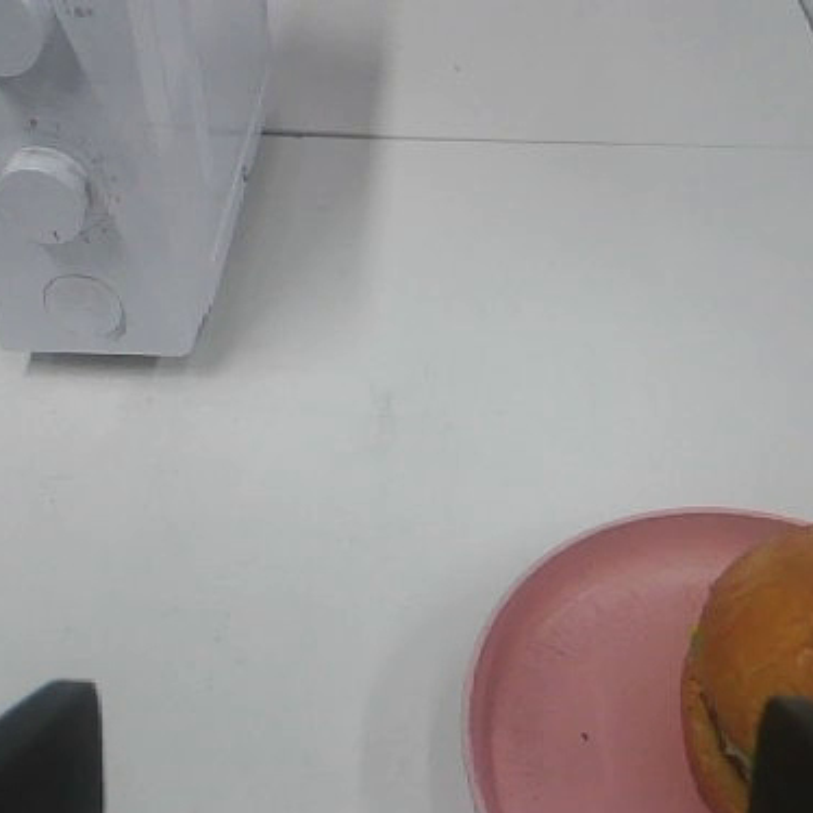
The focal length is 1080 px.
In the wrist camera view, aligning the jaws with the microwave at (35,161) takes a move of 6 in left and 1 in up.
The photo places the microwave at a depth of 17 in.
